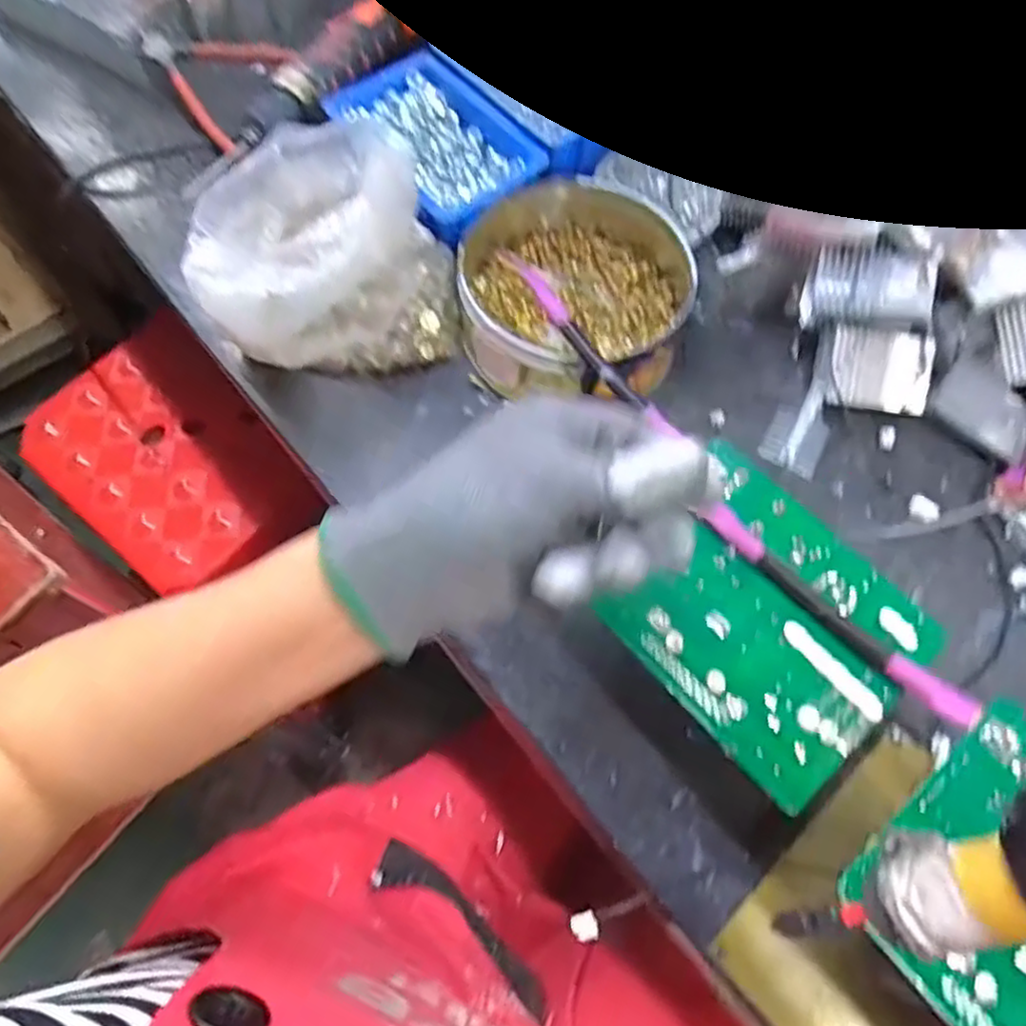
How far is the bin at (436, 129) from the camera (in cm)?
52.1
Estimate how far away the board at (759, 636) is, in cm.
34.7
